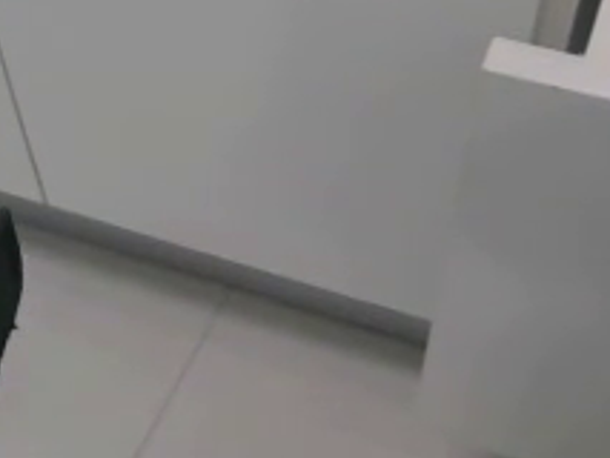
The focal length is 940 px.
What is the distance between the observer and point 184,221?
0.74m

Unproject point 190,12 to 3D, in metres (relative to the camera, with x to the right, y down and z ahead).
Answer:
(-0.073, -0.135, 0.595)

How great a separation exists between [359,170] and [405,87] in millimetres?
78

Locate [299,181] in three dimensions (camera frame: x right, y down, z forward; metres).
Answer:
(-0.005, -0.032, 0.660)

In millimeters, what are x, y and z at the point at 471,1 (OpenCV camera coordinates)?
(89, -123, 515)

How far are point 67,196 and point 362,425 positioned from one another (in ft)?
1.01

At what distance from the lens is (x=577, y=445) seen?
0.42m

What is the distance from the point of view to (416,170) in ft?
2.00

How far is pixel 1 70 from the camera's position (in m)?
0.70

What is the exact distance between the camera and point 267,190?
0.68 metres

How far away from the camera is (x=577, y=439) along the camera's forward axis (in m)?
0.41

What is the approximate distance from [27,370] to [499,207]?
57.1 centimetres

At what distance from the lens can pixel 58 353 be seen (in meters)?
0.80

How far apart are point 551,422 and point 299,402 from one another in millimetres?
385

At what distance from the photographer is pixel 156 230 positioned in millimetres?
757

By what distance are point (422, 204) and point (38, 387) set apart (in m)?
0.37

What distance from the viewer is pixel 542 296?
353mm
